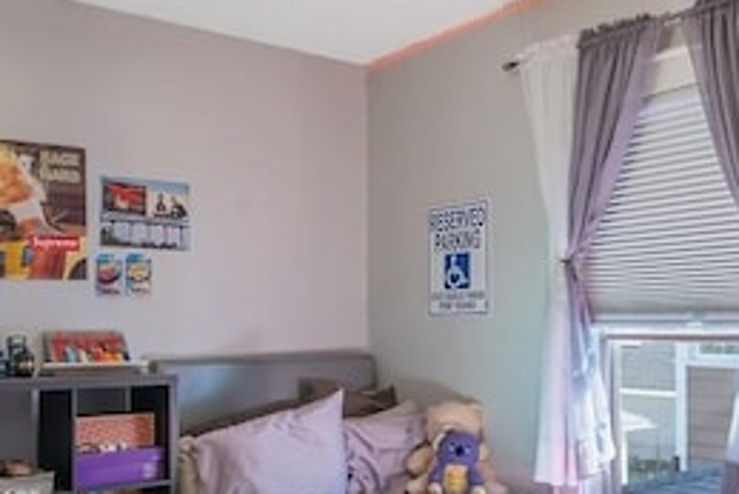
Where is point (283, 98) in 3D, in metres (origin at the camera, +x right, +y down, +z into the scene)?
(-0.40, -0.65, 3.83)

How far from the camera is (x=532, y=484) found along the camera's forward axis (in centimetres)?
325

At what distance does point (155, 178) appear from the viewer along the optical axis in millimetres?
3380

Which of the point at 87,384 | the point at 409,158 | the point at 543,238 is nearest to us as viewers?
the point at 87,384

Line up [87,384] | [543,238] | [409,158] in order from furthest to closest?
[409,158], [543,238], [87,384]

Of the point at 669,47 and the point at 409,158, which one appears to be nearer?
the point at 669,47

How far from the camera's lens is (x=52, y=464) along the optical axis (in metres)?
2.87

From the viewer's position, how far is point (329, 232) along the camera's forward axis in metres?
3.93

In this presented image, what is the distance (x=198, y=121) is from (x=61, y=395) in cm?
129

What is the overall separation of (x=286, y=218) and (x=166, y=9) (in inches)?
39.4

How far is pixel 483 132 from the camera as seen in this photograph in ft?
11.7

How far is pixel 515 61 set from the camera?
3404 mm

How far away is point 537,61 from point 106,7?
1.67m

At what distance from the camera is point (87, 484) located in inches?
109

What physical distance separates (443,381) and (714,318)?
1.22 metres

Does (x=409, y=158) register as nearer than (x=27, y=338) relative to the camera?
No

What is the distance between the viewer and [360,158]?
4097 millimetres

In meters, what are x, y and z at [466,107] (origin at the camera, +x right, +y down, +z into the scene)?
(0.39, -0.57, 3.64)

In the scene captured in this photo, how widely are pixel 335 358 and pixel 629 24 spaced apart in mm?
1806

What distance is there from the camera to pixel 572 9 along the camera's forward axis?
324cm

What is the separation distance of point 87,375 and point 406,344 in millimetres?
1497

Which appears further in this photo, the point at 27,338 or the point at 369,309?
the point at 369,309

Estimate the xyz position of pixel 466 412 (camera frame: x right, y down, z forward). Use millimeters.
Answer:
(386, 683, 3382)
